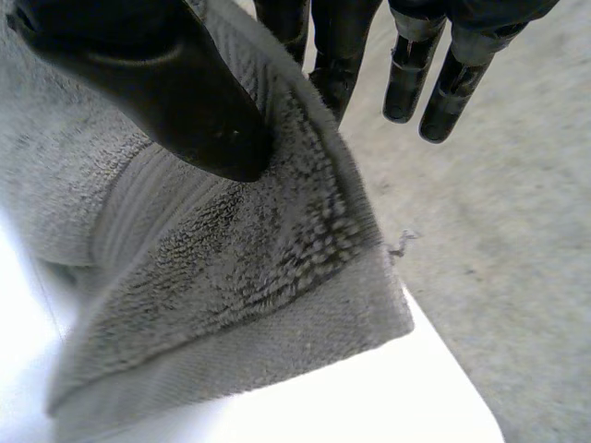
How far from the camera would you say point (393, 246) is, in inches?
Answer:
26.1 in
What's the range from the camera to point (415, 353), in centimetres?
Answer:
54.5 cm
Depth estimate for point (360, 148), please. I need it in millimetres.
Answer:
683 mm
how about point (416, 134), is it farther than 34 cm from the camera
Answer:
yep
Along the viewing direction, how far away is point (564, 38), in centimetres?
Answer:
50.7 cm
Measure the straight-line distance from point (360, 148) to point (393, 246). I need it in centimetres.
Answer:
19.3 cm
